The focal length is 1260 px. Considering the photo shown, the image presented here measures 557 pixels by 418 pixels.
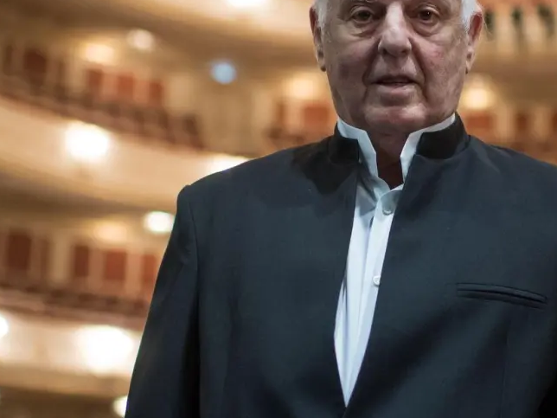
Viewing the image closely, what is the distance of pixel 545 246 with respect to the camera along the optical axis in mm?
1979

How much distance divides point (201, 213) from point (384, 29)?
1.49ft

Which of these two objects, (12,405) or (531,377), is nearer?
(531,377)

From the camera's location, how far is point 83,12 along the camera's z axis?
20412mm

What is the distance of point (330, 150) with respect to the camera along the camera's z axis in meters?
2.15

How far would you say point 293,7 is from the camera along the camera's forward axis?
69.9ft

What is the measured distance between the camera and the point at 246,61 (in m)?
22.2

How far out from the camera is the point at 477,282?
1.95 m

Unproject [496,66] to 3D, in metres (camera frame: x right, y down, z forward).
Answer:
(3.75, -2.45, 21.47)

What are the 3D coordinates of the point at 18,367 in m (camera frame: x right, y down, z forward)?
(-3.29, 2.01, 16.57)

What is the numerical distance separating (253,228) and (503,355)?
47 cm

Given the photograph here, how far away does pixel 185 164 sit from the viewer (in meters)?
19.5

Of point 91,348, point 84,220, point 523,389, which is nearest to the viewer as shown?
point 523,389

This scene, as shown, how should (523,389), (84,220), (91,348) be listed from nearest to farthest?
(523,389) < (91,348) < (84,220)

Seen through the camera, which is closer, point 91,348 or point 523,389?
point 523,389

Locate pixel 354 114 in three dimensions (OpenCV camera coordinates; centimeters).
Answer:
(12, -16, 208)

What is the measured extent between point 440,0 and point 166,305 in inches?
26.6

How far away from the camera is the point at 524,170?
211 centimetres

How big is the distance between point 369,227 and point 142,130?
18.2 metres

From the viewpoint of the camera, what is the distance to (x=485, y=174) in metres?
2.10

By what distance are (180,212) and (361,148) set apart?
33cm

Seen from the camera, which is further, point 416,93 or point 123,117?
point 123,117

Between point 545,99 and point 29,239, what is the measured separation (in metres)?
9.36
